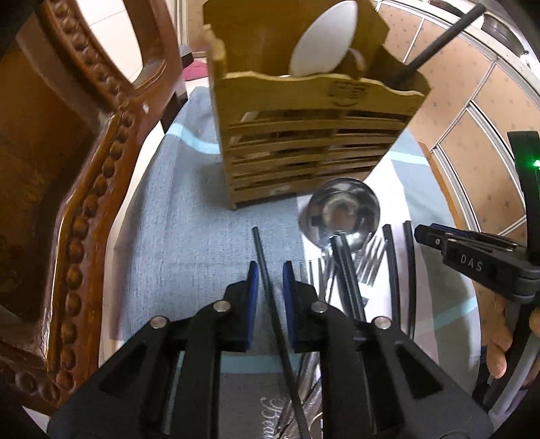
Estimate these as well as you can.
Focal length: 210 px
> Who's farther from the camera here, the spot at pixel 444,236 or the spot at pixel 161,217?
Farther: the spot at pixel 161,217
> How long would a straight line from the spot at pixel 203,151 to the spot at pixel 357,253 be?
About 0.188 meters, straight-line.
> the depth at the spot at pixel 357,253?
Roughly 0.174 meters from the viewpoint.
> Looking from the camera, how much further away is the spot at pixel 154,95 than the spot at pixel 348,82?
Looks like 0.049 meters.
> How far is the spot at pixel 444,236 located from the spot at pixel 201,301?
They're about 0.200 meters apart.
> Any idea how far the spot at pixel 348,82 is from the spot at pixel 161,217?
Estimated: 0.171 meters.
